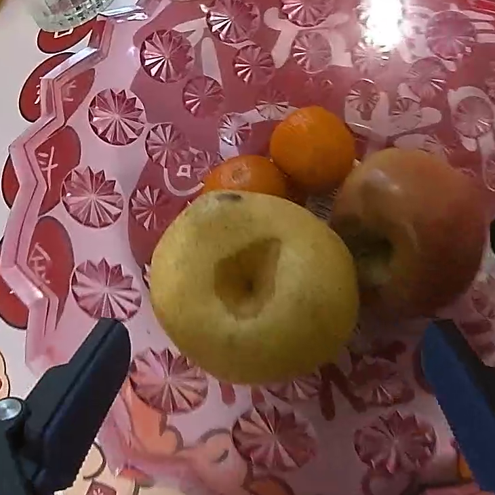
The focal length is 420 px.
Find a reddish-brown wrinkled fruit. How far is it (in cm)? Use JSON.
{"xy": [407, 214], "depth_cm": 13.9}
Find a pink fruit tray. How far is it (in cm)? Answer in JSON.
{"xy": [180, 83], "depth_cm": 20.6}
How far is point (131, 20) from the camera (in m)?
0.186
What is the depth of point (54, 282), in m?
0.136
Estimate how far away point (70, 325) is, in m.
0.129
